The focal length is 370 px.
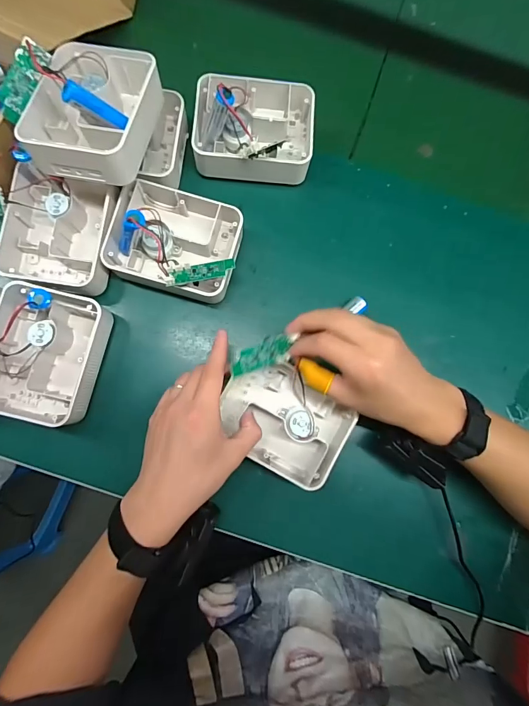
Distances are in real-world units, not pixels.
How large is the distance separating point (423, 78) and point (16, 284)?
54.9cm

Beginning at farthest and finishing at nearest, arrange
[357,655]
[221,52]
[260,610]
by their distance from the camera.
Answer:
[221,52] → [260,610] → [357,655]

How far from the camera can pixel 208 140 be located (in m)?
0.410

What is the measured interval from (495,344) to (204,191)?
1.234 feet

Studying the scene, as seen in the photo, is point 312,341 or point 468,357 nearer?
point 312,341

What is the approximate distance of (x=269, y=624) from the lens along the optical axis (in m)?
0.400

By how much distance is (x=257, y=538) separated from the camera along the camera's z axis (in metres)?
0.389

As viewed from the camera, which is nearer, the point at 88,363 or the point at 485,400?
the point at 88,363

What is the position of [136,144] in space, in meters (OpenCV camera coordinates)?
(-0.119, -0.193, 0.346)

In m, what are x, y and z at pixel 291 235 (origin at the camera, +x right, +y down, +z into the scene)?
(0.032, -0.136, 0.434)

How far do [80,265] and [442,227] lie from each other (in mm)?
413

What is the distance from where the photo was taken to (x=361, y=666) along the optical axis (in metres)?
0.348

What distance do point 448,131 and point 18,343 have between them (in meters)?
0.573

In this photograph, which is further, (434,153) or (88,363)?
(434,153)

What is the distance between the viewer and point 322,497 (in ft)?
1.319

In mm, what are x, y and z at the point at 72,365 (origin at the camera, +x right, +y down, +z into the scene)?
(-206, 14, 401)

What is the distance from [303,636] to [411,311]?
14.46 inches

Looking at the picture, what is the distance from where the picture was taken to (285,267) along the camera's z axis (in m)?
0.427

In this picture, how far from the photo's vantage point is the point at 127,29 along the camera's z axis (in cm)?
45.3

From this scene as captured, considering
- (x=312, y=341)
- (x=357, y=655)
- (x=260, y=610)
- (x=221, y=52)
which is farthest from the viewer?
(x=221, y=52)

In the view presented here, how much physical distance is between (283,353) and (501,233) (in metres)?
0.314

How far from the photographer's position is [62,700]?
0.279 meters

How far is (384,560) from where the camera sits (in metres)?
0.387
